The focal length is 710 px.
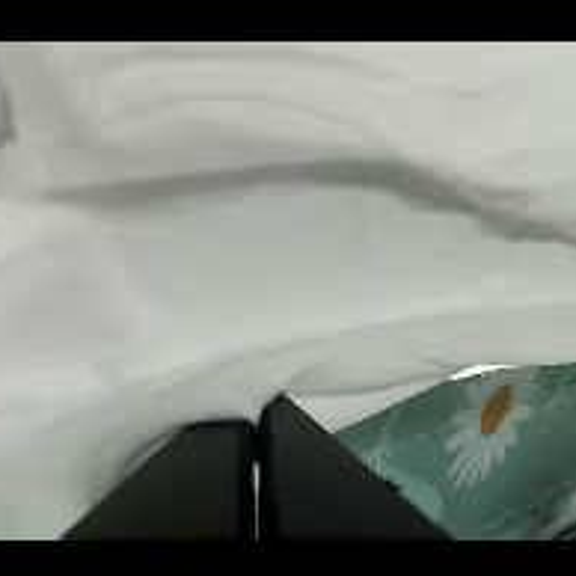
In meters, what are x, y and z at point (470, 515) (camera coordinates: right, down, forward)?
(0.139, 0.173, 0.542)

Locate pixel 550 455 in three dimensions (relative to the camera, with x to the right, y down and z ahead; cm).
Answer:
(22.7, 14.5, 62.0)

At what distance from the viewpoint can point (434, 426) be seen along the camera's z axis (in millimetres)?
455

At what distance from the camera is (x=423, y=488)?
474 mm

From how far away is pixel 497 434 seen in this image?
52.9 cm

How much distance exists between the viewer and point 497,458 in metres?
0.54

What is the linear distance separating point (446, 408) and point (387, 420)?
2.53 inches

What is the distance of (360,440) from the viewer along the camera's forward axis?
1.304ft

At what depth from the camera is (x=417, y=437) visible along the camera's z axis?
444mm

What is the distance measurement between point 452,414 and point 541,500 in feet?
0.78

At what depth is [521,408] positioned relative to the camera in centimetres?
54.2

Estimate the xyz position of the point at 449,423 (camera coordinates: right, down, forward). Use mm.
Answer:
(106, 89, 468)

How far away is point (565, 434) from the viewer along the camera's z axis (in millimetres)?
629

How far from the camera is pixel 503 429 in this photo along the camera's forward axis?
532mm
